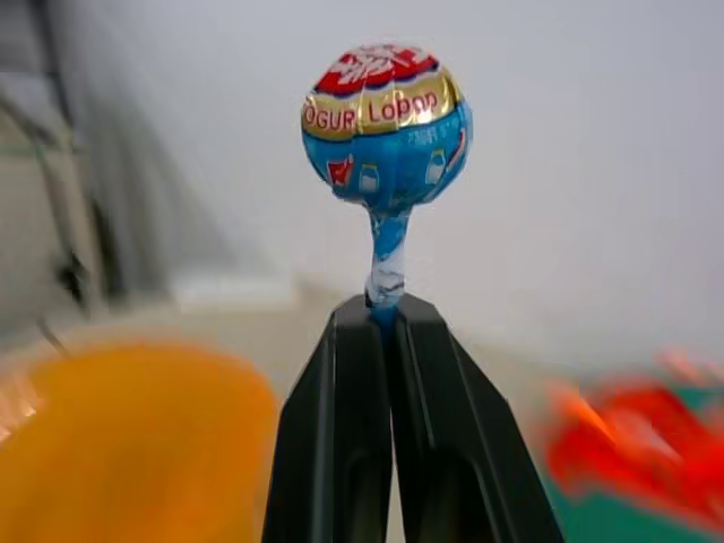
farther item, pixel (189, 17) vs pixel (356, 52): pixel (189, 17)
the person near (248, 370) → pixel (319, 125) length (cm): no person visible
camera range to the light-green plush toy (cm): not found
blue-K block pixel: no blue-K block in view
measured depth of the blue lollipop (cm): 7.9
viewer distance to pixel (403, 353) (cm): 7.3
